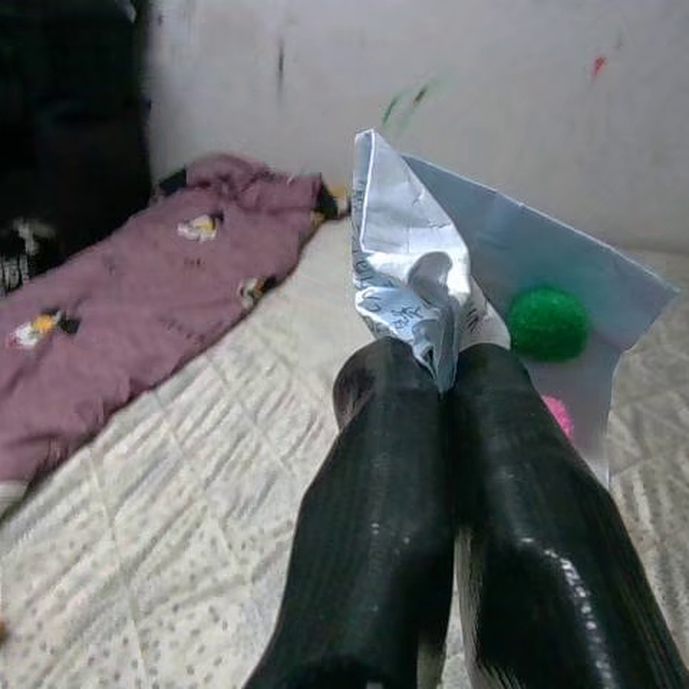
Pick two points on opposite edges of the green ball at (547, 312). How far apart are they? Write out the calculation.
Real size ≈ 1.8 cm
Opposite edges: (547, 286), (547, 362)
Size in the image = 362 - 286 = 76 px
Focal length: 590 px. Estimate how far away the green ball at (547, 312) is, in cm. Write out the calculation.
Depth = focal length * real size / size in the image = 590 * 1.8 / 76 = 14.0 cm
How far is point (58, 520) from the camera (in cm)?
59.6
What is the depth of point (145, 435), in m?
0.713
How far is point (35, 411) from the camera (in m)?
0.709
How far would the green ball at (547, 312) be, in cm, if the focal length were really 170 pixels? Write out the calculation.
Depth = focal length * real size / size in the image = 170 * 1.8 / 76 = 4.0 cm
